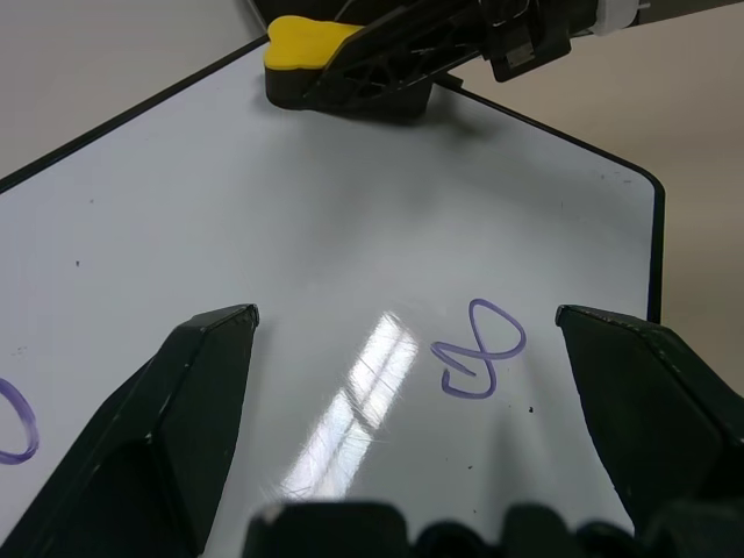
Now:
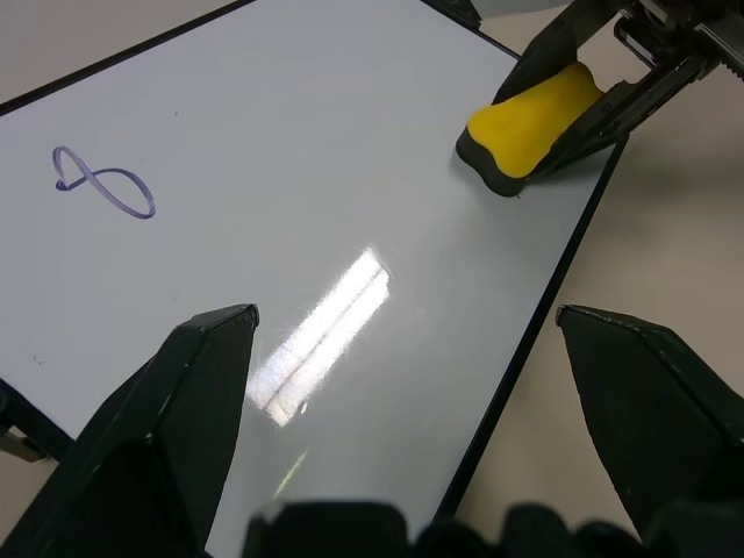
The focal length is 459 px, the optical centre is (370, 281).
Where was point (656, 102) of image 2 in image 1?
moved
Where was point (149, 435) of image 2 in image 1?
on the gripper
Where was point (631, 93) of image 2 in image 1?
moved
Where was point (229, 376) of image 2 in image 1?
on the gripper
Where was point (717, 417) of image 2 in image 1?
on the gripper
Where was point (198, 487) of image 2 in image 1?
on the gripper
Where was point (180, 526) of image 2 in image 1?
on the gripper
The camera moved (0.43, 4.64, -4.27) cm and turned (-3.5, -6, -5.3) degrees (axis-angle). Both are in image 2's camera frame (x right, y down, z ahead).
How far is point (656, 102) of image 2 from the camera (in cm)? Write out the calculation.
Same point in image 1: it moved, so can't triangulate
Estimated depth ≈ 18.6 cm
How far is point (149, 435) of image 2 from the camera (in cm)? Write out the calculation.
Same point in image 1: it moves with the camera, so can't triangulate
Estimated depth ≈ 5.8 cm
